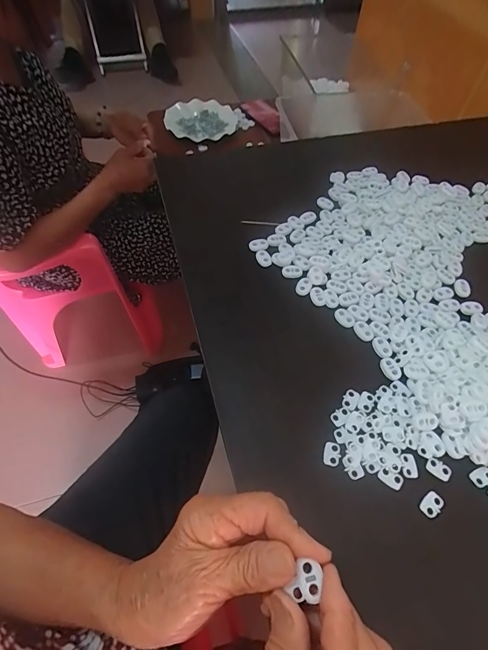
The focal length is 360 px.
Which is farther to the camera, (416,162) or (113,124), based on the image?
(113,124)

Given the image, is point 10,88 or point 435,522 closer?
point 435,522

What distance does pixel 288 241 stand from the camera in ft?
1.39

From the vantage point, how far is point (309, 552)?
204mm

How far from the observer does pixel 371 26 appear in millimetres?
927

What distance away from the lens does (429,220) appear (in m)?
0.44

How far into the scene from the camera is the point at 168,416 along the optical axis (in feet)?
1.72

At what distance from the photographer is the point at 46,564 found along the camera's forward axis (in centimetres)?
24.7

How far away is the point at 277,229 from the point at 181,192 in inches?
9.40

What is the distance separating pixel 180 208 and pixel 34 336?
2.439 ft

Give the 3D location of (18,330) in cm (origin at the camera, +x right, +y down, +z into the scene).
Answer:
(-66.7, 1.6, 105.6)

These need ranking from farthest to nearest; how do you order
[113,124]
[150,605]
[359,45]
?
[359,45], [113,124], [150,605]

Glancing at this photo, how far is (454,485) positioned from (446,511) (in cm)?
2.3

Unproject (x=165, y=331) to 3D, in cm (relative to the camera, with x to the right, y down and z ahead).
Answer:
(-24.5, 2.0, 111.4)

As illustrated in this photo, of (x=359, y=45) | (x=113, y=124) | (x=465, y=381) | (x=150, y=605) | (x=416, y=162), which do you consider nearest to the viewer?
(x=150, y=605)

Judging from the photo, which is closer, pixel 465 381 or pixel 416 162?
pixel 465 381

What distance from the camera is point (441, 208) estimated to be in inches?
17.91

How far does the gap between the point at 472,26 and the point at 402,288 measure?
0.62 metres

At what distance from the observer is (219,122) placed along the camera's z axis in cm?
96.7

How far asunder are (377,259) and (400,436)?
19.6 centimetres

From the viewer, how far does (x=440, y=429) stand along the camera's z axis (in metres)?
0.30

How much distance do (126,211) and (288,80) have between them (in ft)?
2.01

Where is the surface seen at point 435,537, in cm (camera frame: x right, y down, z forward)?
(14.3, 15.9, 26.7)
